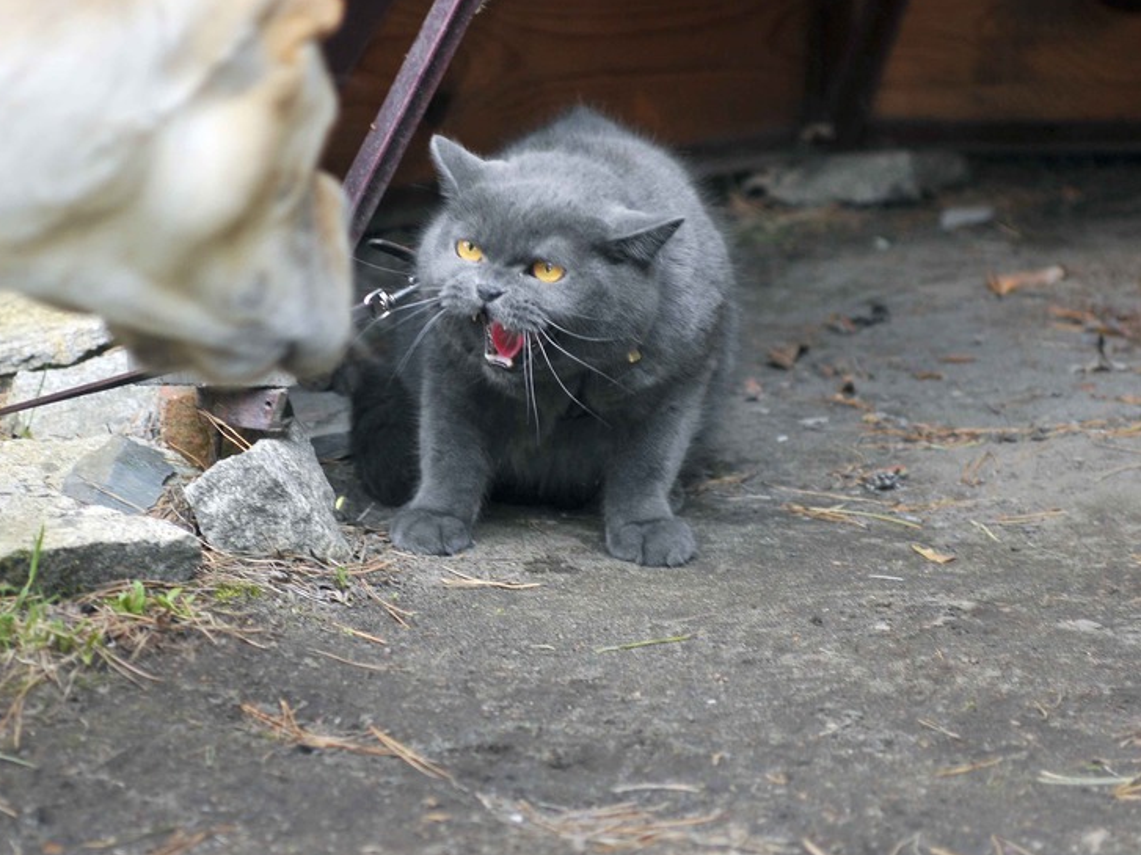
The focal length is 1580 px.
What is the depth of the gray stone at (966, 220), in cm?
662.9
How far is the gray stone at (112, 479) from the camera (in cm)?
335.2
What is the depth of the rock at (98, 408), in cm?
380.9
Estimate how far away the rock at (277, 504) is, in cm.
328.9
